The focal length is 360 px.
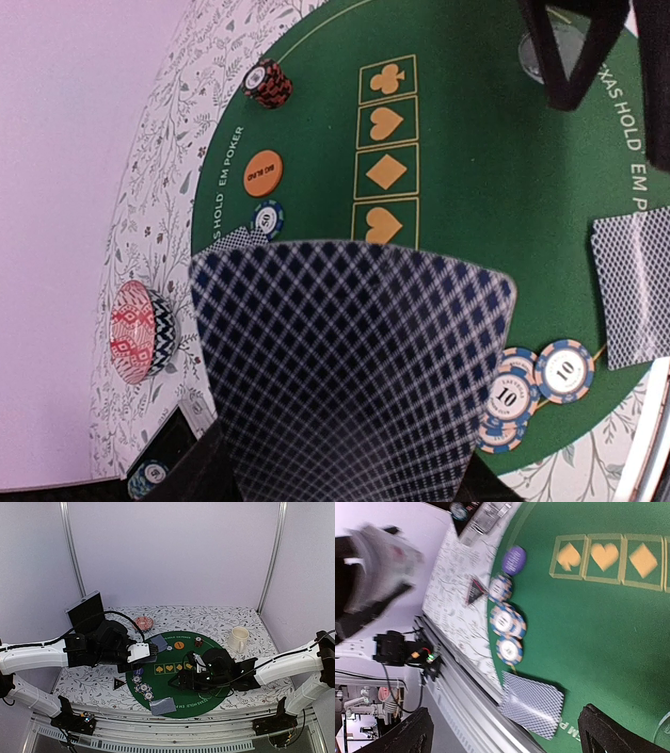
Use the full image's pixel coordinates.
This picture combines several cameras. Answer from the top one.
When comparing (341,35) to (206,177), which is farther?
(206,177)

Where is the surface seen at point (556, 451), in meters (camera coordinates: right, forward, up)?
(0.143, 0.181, -0.130)

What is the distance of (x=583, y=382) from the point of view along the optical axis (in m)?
0.18

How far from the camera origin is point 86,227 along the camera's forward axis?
19.87 inches

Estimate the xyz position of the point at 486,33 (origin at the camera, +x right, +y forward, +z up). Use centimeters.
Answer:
(12.8, 25.2, 18.3)

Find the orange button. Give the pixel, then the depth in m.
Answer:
(262, 171), 0.350 m

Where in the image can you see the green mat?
[473,154]

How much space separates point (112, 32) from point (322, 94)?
0.46 m

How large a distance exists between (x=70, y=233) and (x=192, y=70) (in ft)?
1.07

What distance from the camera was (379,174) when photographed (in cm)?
28.5

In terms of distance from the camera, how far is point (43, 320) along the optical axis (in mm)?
446

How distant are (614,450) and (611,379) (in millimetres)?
50

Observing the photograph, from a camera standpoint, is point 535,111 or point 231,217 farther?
point 231,217

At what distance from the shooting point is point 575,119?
208 mm

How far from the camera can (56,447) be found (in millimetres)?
446

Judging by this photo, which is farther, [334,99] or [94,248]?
[94,248]

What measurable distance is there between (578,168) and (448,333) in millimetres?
223

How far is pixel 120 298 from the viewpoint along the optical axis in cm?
38.2

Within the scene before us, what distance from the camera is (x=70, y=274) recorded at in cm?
48.6
